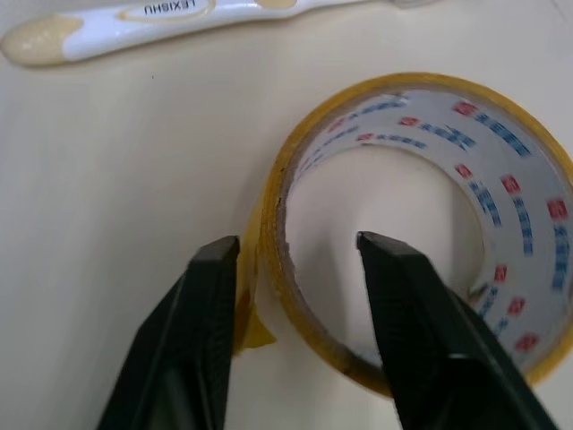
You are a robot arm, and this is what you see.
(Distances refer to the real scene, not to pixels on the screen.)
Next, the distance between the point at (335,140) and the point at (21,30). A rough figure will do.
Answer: 13 centimeters
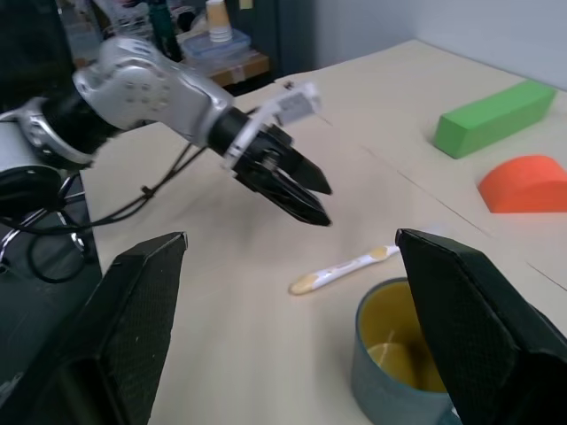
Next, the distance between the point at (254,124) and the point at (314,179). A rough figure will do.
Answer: 9 centimeters
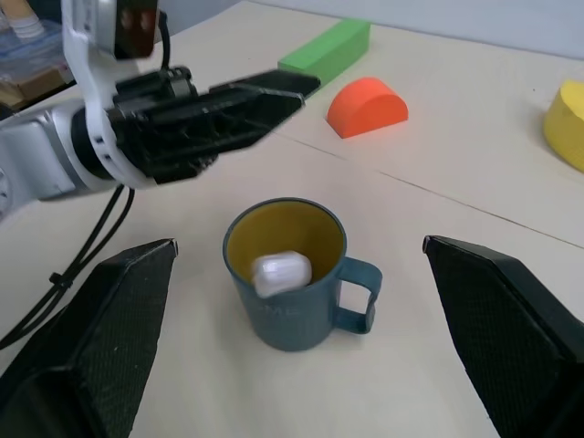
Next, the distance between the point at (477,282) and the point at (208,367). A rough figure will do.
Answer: 24 centimeters
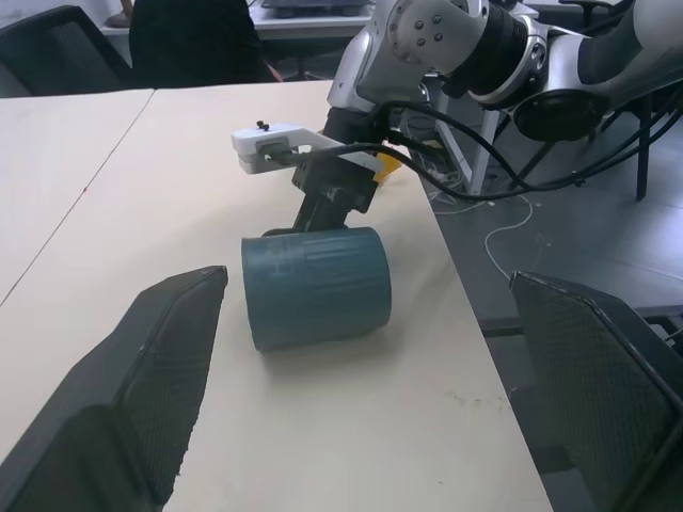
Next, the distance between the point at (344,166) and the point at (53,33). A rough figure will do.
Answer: 100 centimeters
